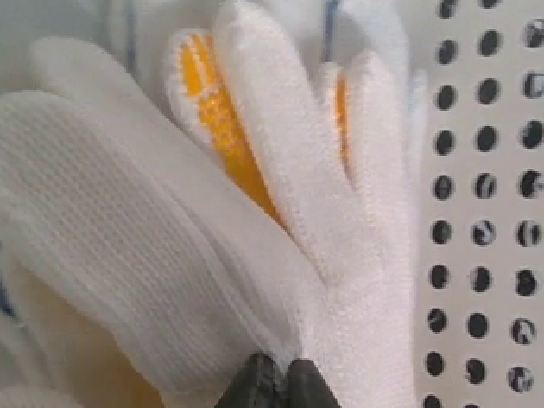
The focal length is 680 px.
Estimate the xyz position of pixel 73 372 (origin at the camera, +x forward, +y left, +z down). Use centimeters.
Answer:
(13.9, 4.1, 3.5)

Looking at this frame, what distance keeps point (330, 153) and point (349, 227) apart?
0.02 metres

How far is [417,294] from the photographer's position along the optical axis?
229mm

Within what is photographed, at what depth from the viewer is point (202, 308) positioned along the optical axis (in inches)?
5.65

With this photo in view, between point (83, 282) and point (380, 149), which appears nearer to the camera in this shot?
point (83, 282)

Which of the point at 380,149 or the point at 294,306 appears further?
the point at 380,149

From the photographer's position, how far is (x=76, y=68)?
0.522ft

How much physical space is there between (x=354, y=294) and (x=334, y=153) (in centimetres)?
3.9

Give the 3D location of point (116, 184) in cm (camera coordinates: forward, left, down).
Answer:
(14.2, 3.2, -0.4)

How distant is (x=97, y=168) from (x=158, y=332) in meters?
0.04

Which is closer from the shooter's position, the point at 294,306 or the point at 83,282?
the point at 83,282

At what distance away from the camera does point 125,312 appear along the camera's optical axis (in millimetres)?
138

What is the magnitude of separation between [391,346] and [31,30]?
12.4 centimetres

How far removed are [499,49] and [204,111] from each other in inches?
4.00

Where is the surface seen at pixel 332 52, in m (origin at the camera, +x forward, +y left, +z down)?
(0.208, -0.018, -0.044)

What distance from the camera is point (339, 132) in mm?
197

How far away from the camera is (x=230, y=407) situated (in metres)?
0.11

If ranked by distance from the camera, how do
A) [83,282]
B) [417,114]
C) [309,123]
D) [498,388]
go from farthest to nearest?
[417,114], [498,388], [309,123], [83,282]

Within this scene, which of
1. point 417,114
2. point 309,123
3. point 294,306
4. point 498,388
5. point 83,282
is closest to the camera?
point 83,282

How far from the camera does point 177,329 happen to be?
0.463 ft

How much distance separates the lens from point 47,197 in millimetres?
137

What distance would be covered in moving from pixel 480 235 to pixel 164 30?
0.380 feet

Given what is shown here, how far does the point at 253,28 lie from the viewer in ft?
0.57
